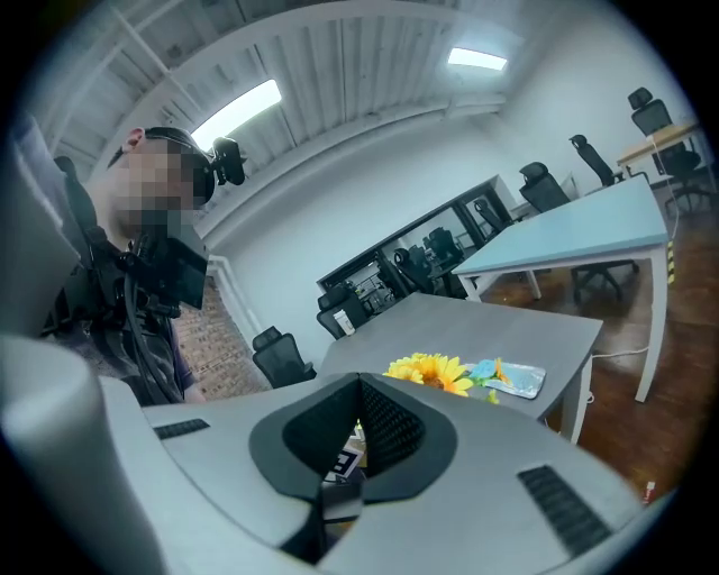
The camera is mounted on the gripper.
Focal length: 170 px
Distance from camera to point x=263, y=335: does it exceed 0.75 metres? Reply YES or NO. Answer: YES
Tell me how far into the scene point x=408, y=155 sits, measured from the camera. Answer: 2.12 metres
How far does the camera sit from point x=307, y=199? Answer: 2.13 metres
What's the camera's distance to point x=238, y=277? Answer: 2.13 metres
